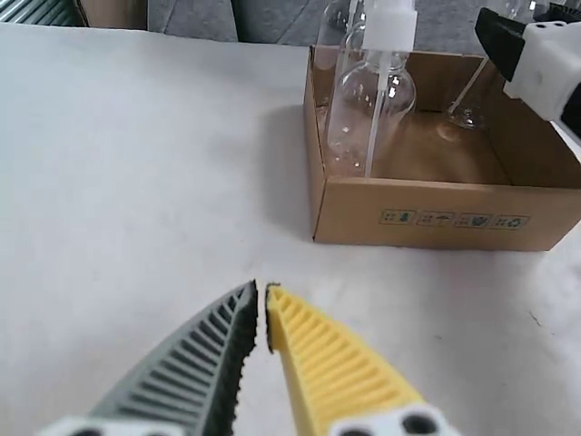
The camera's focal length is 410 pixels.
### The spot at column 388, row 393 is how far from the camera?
85 mm or so.

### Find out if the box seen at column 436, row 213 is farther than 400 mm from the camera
no

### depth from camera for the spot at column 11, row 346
Close to 200 mm.

